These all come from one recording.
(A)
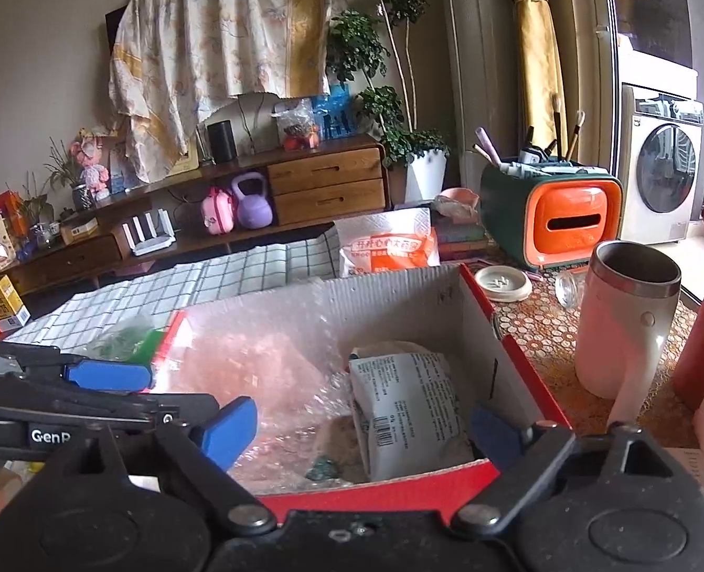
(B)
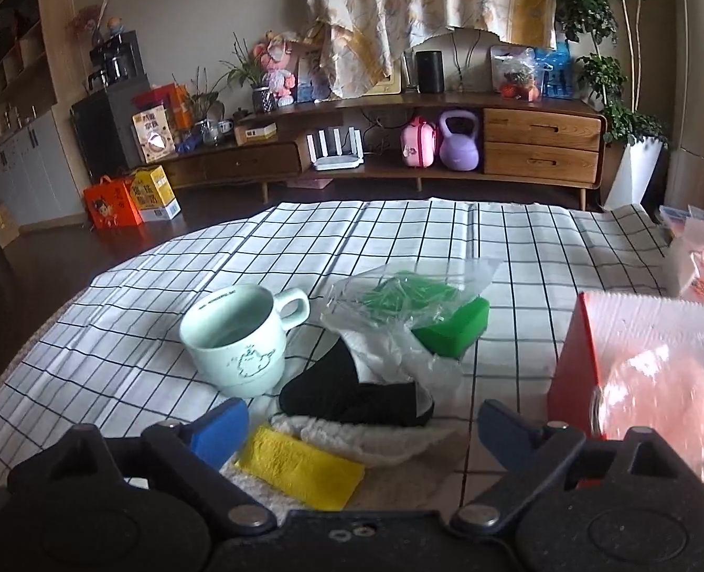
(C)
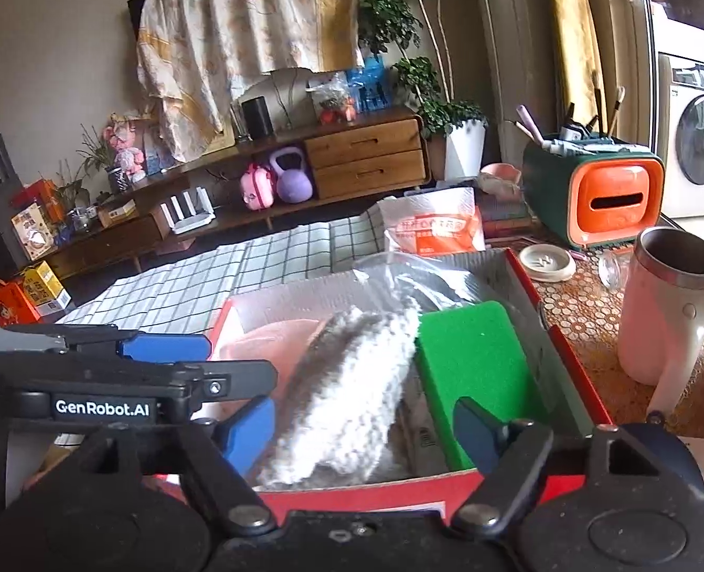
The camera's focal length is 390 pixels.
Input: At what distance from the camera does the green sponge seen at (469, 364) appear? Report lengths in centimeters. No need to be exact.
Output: About 23 cm from the camera.
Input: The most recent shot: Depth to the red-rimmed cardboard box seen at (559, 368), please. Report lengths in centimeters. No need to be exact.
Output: The camera is 23 cm from the red-rimmed cardboard box seen at (559, 368).
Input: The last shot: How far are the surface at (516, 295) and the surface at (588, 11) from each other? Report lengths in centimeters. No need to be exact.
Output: Roughly 153 cm in a straight line.
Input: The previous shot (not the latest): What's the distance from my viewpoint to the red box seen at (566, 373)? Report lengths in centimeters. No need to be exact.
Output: Around 24 cm.
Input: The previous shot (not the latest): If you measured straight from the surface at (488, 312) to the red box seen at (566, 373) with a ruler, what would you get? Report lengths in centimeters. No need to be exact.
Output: Looks like 15 cm.
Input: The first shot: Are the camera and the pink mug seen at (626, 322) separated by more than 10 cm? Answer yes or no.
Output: Yes.
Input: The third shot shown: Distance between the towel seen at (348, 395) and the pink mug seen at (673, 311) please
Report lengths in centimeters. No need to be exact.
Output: They're about 25 cm apart.
